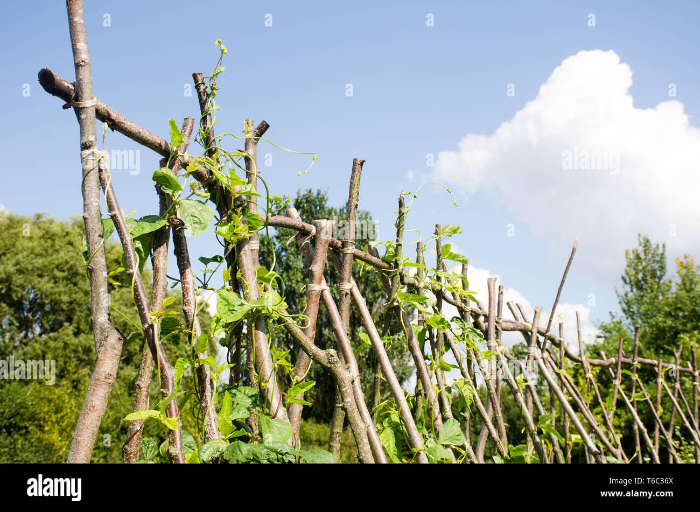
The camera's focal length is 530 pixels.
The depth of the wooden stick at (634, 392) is 401.9cm.
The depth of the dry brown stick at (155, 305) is 185.0cm.
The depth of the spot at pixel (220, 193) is 207.0cm.
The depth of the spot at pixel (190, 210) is 185.6cm.
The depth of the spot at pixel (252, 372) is 201.0cm.
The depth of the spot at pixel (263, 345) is 201.9cm.
